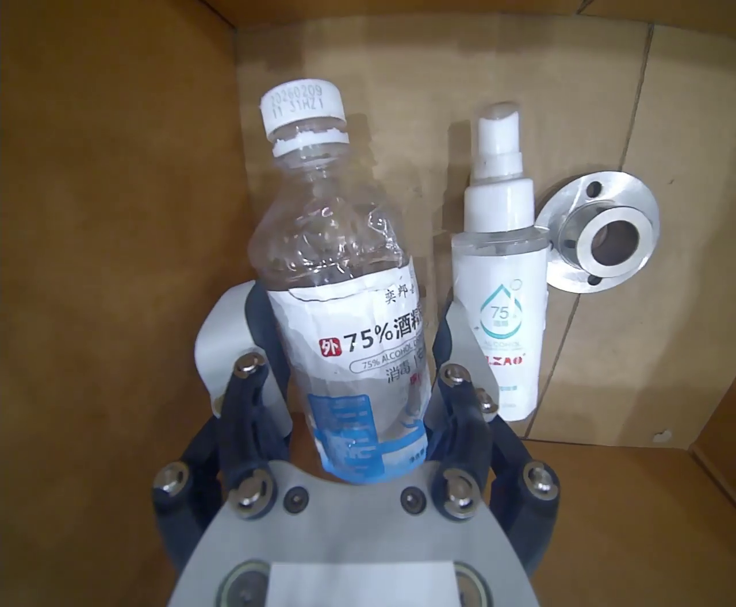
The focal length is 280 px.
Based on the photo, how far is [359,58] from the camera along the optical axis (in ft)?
0.39

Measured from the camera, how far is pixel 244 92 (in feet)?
0.43

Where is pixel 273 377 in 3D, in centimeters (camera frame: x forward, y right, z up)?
(9.5, -2.9, -2.5)

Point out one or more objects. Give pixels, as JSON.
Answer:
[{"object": "spray bottle", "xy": [499, 275]}, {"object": "clear bottle", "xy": [328, 252]}, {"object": "metal flange", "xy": [603, 236]}]

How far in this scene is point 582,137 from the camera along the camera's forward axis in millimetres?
113

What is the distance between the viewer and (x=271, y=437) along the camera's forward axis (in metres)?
0.08

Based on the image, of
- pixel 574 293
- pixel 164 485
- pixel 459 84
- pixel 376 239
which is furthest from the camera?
pixel 574 293

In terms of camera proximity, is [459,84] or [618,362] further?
[618,362]

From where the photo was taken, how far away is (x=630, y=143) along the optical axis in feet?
0.36

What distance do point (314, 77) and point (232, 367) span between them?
0.443 feet

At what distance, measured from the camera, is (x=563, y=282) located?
139mm

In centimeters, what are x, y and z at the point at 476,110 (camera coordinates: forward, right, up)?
(11.8, 5.2, 8.7)

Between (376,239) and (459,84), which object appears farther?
(459,84)

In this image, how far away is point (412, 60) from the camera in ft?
0.38

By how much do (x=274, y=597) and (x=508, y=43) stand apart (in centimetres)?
19.0

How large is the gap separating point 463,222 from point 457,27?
83 millimetres

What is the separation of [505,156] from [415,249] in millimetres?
58

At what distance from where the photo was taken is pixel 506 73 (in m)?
0.11
